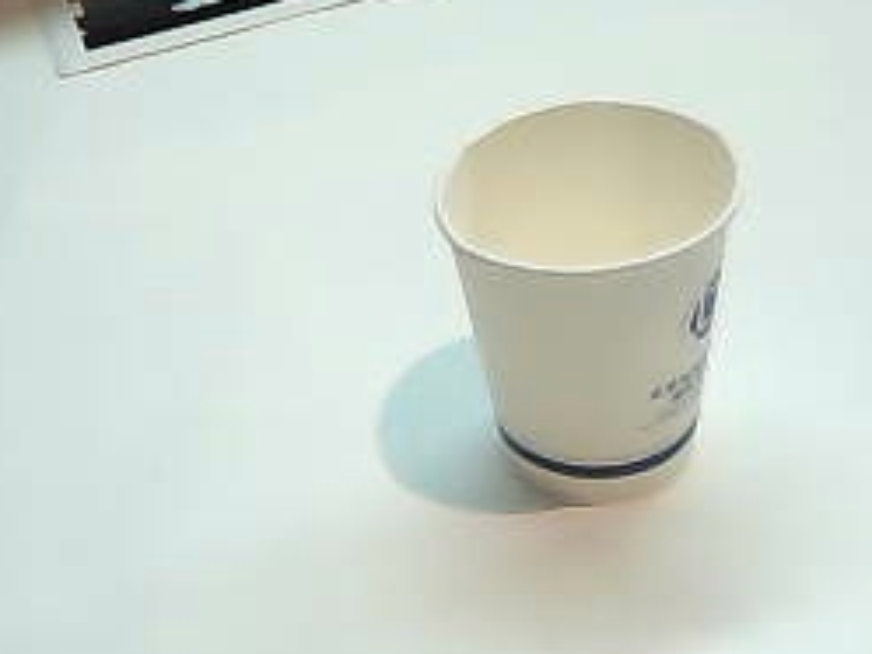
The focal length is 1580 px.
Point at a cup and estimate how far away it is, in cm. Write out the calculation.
Location: (586, 208)
Endpoints: (538, 485), (602, 102)
Size in pixels = √((602 - 538)² + (485 - 102)²) = 388 px
Physical size ≈ 10.1 cm
Distance = focal length · physical size / size in pixels = 1580 · 10.1 / 388 = 41.1 cm
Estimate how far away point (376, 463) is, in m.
0.436
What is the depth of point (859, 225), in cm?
49.1
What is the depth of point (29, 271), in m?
0.533
